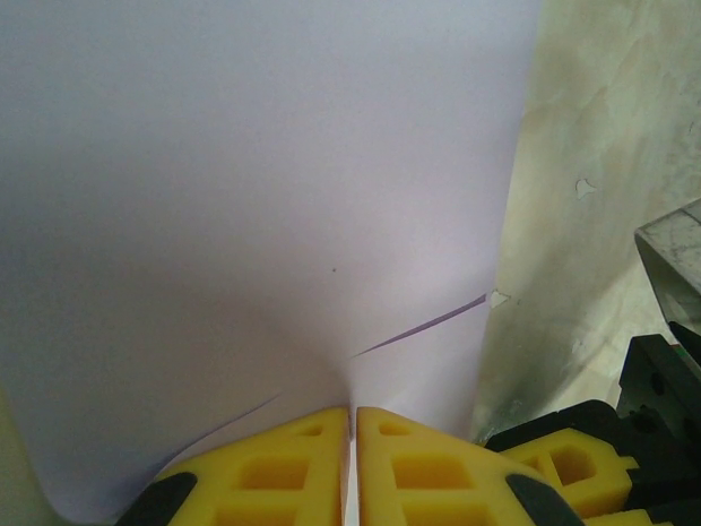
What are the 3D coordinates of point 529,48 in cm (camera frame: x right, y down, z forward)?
(4.1, -4.9, 10.2)

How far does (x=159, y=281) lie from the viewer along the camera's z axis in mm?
59

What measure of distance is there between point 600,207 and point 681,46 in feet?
0.238

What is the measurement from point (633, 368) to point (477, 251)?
0.078m

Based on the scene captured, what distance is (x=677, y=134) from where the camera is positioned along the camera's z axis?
198mm

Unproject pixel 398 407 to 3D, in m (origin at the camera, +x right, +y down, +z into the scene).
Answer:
(0.011, 0.035, 0.106)

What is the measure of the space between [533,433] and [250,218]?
0.115 metres

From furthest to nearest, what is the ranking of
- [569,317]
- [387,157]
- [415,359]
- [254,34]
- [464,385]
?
[569,317]
[464,385]
[415,359]
[387,157]
[254,34]

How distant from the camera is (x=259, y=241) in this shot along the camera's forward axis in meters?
0.068

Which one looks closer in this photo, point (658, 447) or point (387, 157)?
point (387, 157)

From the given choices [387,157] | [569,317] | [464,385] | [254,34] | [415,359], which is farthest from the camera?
[569,317]

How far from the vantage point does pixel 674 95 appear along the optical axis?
180mm

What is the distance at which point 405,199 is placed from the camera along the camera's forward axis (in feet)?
0.286

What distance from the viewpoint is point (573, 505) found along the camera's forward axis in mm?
114

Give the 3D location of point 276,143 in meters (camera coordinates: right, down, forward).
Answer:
(-0.011, -0.018, 0.065)

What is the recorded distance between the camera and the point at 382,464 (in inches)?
2.64

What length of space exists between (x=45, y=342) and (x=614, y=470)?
132 mm

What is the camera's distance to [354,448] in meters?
0.099

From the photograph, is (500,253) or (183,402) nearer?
(183,402)

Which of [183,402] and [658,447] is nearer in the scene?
[183,402]

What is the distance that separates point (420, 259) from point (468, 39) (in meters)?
0.045

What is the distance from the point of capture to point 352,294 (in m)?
0.085

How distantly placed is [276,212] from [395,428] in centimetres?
4.5
